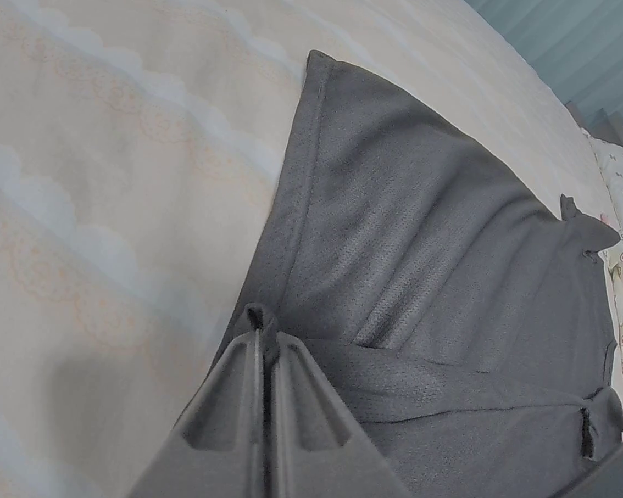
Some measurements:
How far is the surface at column 50, row 126 from where the picture was taken?
Approx. 80 mm.

Work out how far the surface at column 50, row 126 is from the surface at column 265, row 205.
Approx. 101 mm.

The surface at column 124, row 238 is how far from the camera?
Approx. 90 mm.

Let me check the distance from the surface at column 471, row 200 to the surface at column 337, row 208.
Approx. 120 mm.

Give the depth of the surface at column 337, row 208 relative to the camera.
Approx. 136 mm.

Looking at this photo, what's the depth of the surface at column 471, row 200?
Approx. 195 mm.

More than 98 mm between the camera and the surface at column 445, row 359?
Yes.

